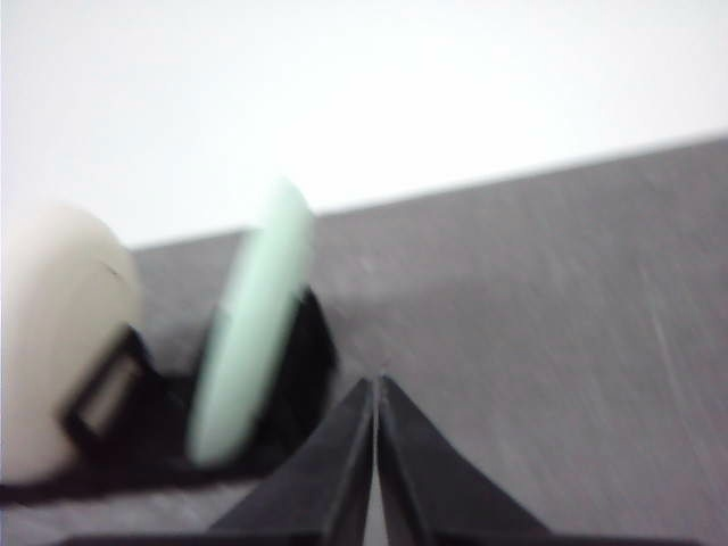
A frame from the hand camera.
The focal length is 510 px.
1. closer to camera: the green plate at (253,324) or point (399,502)?
point (399,502)
2. If I drew a straight line from point (284,188) to the green plate at (253,324), how long would it be in cm?
9.3 centimetres
3. What distance is there between point (618,81) and point (55,261) in cm?
64.6 centimetres
4. How much extra distance from the camera does point (618,81) have compared with point (284,188) in cm?
32.5 centimetres
5. How far off is point (55,261) from whoever took this picture in cm?
35.0 centimetres
6. For this image, determine the depth of point (295,382). Report lengths in cm.
35.0 centimetres
7. Distance of point (634,183) relative to point (295,382) in cm?
47.6 centimetres
